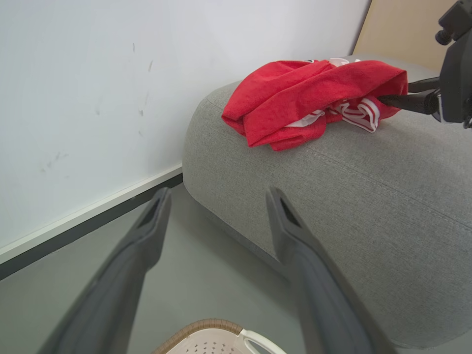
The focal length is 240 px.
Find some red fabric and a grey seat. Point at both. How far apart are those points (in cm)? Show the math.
Red fabric: pixel (289, 89), depth: about 30.9 cm
Grey seat: pixel (401, 192), depth: about 29.5 cm
Offset in the image plane: about 19.3 cm
Depth offset = 30.9 - 29.5 = 1.4 cm
Distance = sqrt(offset in the image plane^2 + depth offset^2) = sqrt(19.3^2 + 1.4^2) = 19.4 cm
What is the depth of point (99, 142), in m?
0.475
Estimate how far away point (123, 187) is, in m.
0.577
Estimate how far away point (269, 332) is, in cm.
44.1
